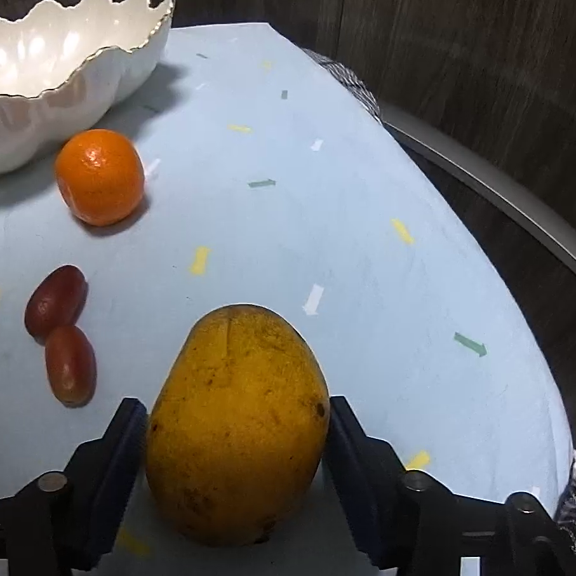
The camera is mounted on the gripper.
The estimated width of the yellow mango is 4.5 centimeters.
